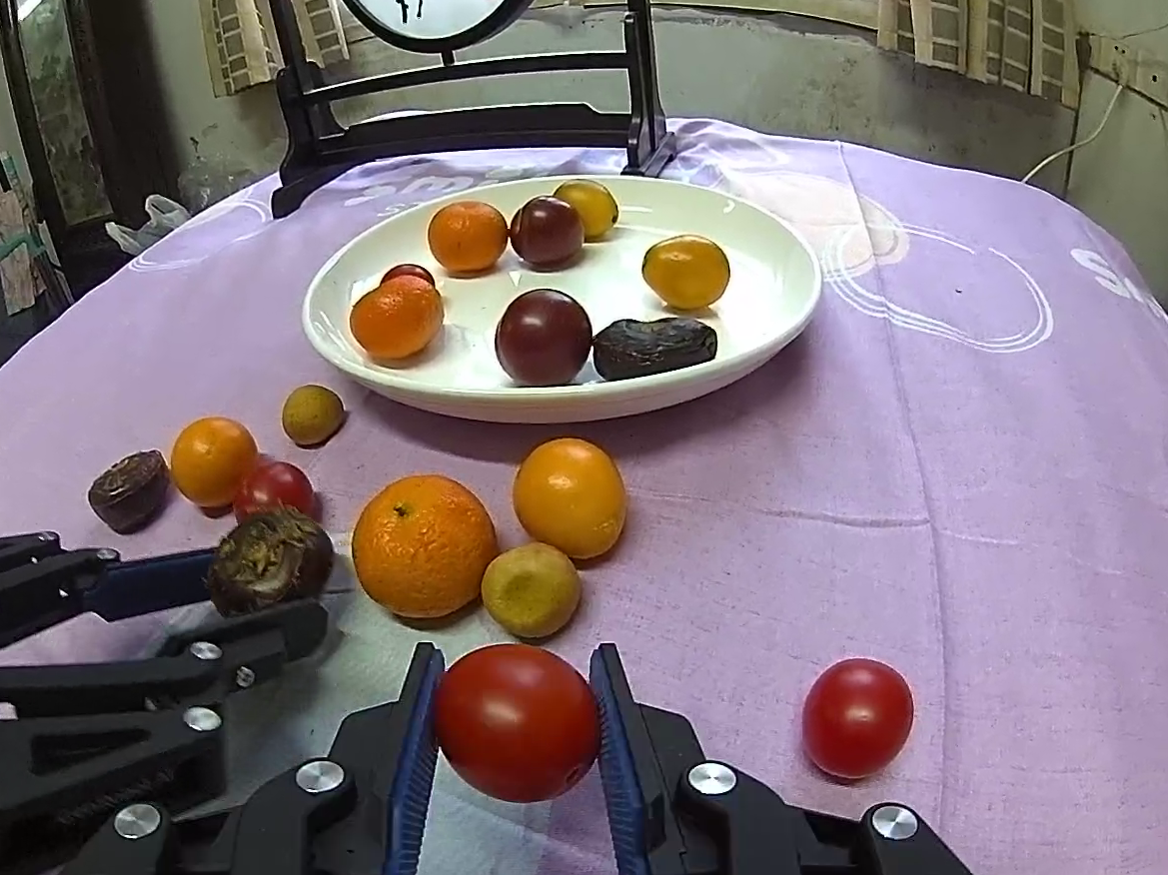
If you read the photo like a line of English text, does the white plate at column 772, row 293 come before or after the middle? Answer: After
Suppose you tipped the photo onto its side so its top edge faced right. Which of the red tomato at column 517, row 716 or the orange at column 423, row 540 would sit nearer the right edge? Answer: The orange
